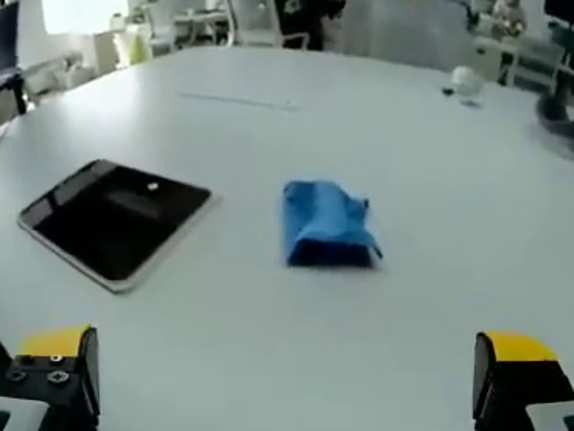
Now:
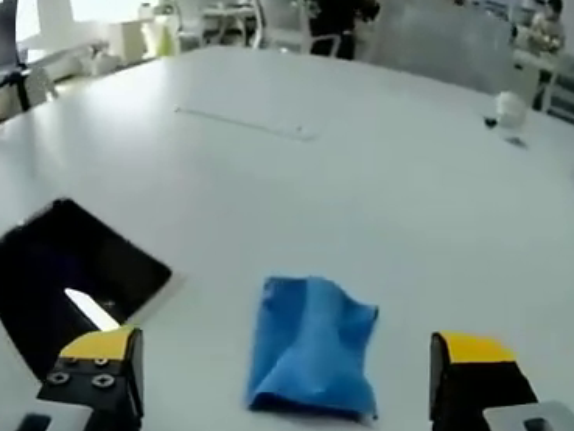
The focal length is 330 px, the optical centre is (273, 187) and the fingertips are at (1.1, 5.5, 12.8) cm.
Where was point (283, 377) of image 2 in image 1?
[312, 230]
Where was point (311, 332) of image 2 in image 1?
[325, 208]
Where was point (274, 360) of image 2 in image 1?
[300, 229]
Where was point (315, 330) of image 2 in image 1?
[327, 206]
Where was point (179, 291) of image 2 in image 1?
[217, 206]
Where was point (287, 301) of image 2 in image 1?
[302, 197]
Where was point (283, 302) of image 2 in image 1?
[300, 198]
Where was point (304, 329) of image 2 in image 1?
[318, 210]
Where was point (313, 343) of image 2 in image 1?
[327, 215]
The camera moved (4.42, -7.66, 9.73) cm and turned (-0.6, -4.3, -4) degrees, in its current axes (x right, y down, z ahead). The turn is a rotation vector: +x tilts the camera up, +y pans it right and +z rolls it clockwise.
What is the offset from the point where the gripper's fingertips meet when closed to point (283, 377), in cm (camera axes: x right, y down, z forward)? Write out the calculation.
In image 1: (312, 230)
Lens distortion: too large to triangulate
Depth by eye ~ 17.3 cm
Right of the camera ~ 0.6 cm
Down from the camera ~ 11.3 cm
From the fingertips = (right, down, depth) - fingertips = (0.6, 11.3, 17.3) - (1.1, 5.5, 12.8) = (-0.5, 5.8, 4.5) cm
Would closing now pinch that exact spot? no
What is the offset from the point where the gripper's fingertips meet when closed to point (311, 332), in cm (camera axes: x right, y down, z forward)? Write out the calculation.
In image 1: (325, 208)
Lens distortion: too large to triangulate
Depth by eye ~ 20.3 cm
Right of the camera ~ 2.5 cm
Down from the camera ~ 9.6 cm
From the fingertips = (right, down, depth) - fingertips = (2.5, 9.6, 20.3) - (1.1, 5.5, 12.8) = (1.4, 4.1, 7.5) cm
Would closing now pinch that exact spot? no
